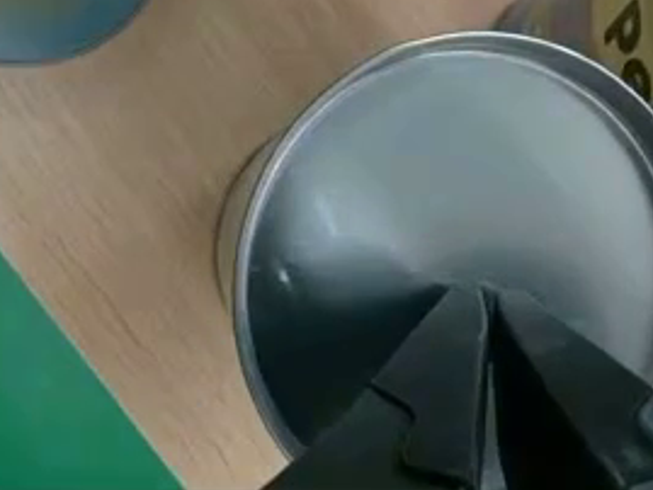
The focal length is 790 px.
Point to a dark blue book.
not found

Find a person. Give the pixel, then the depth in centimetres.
not in this picture

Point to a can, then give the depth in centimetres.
column 384, row 180, 11.8 cm

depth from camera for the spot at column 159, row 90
around 19.4 cm

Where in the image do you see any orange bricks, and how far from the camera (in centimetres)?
orange bricks not visible

